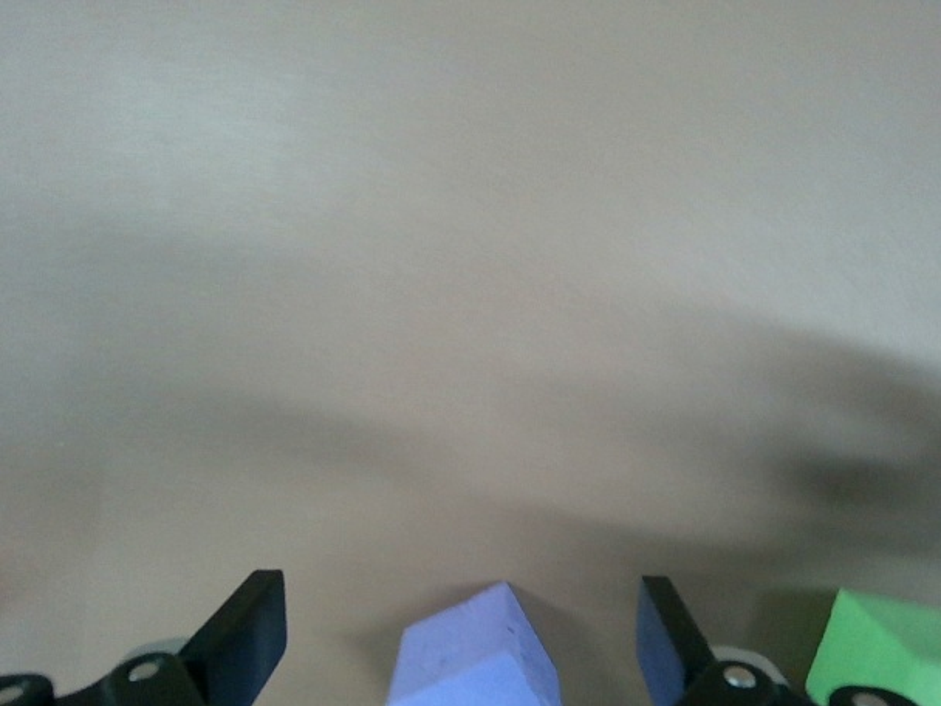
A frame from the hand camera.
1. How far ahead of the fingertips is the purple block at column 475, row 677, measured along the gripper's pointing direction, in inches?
3.4 inches more.
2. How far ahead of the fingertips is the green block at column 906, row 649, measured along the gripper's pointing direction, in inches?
3.9 inches more.
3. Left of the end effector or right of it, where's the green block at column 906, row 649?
Right, no doubt.
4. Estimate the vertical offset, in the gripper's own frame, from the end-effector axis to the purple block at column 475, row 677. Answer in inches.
You'd move 2.9 inches down.
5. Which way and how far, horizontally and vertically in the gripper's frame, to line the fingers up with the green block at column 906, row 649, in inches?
The gripper should go 7.6 inches right and 2.7 inches down.
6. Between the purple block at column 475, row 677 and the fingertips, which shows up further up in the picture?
In the picture, the fingertips appear further up.
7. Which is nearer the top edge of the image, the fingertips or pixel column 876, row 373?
Pixel column 876, row 373 is closer to the top edge than the fingertips.
